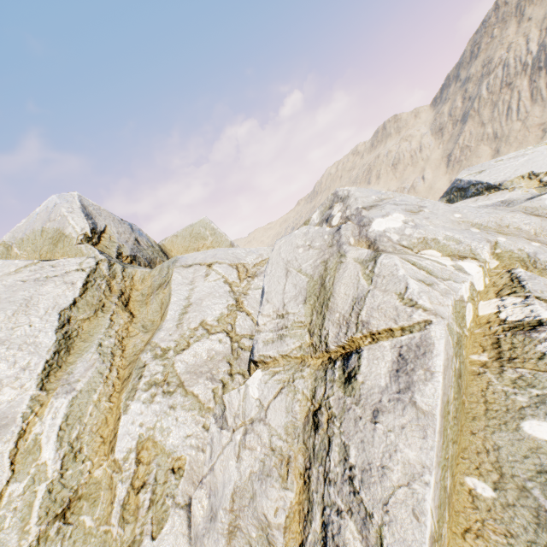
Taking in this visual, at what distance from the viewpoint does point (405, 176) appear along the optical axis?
229ft

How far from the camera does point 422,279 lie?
398cm

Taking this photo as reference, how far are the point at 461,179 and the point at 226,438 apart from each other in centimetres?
1801

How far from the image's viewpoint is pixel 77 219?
930 centimetres

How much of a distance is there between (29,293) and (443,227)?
10009 millimetres

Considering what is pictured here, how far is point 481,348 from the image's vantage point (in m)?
3.91

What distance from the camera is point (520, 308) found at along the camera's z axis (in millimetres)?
3787

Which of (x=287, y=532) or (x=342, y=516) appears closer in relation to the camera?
(x=342, y=516)

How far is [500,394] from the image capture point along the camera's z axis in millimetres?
3350

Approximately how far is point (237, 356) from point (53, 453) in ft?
13.0

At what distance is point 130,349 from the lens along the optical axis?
7.41 m

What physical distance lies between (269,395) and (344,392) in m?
1.56

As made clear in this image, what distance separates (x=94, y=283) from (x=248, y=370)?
521 cm

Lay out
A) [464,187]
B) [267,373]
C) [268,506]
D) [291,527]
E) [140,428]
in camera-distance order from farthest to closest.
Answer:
[464,187] → [140,428] → [267,373] → [268,506] → [291,527]

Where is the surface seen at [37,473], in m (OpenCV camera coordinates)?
(-4.26, 3.60, 4.93)

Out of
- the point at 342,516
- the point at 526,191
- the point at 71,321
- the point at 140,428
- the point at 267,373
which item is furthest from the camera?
the point at 526,191

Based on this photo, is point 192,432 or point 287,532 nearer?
point 287,532

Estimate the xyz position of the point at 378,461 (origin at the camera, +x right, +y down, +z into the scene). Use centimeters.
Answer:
(123, 220, 320)

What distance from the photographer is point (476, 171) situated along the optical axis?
1541cm

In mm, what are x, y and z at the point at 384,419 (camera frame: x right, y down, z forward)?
(1356, 1786, 3352)

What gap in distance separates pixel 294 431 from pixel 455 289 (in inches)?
130

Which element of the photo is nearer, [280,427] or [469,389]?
[469,389]

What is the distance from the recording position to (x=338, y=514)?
336 cm
